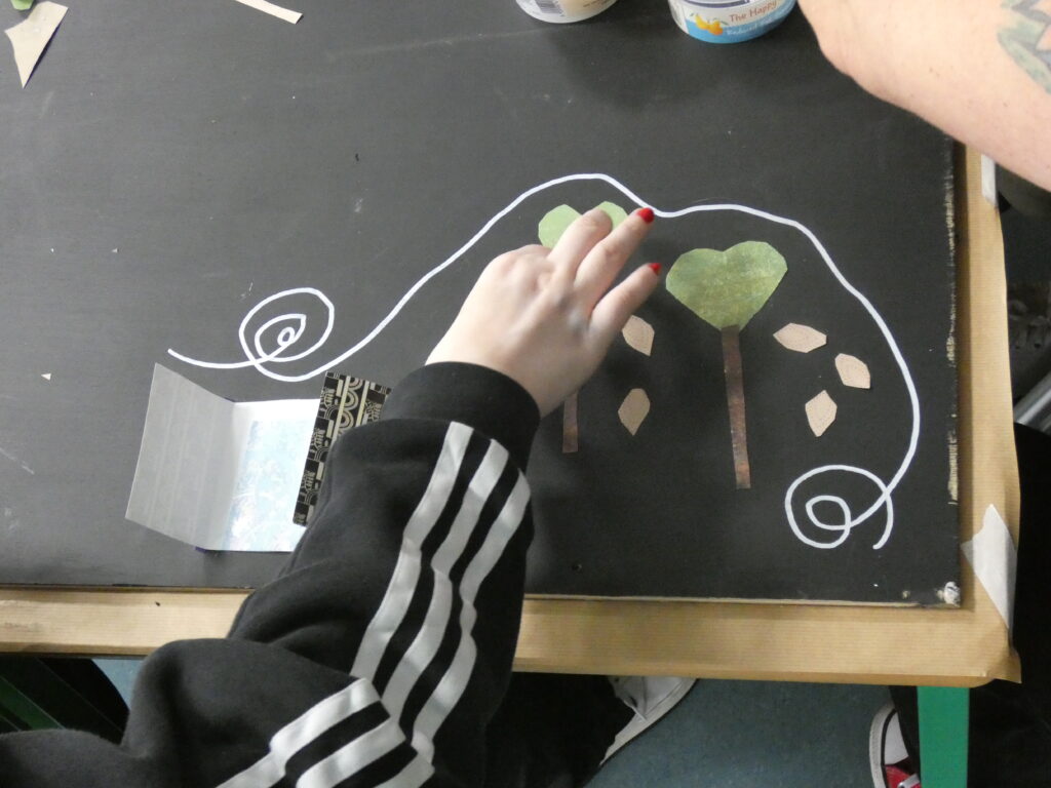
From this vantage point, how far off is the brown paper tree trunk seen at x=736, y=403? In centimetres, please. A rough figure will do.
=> 86 cm.
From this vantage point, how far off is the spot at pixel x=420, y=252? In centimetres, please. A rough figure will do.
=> 95 cm.
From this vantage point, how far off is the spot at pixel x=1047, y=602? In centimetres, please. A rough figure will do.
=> 91 cm.
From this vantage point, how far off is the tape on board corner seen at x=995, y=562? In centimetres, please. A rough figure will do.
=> 81 cm.
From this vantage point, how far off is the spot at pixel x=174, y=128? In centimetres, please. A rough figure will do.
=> 105 cm.
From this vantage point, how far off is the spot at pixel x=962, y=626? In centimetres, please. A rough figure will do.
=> 81 cm.
